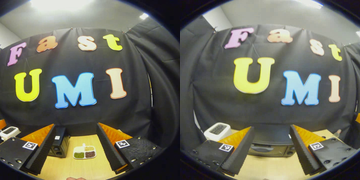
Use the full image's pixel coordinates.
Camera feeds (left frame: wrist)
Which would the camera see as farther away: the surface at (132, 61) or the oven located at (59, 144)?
the surface at (132, 61)
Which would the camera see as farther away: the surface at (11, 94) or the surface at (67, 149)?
the surface at (11, 94)
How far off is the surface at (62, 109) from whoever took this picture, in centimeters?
about 58.5cm
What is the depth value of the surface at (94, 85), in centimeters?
about 63.0cm
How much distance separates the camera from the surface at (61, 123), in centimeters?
about 58.0cm
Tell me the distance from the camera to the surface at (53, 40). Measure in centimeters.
about 60.7cm
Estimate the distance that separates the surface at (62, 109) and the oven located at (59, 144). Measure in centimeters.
about 32.6cm
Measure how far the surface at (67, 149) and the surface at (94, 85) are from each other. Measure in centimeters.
about 59.8cm
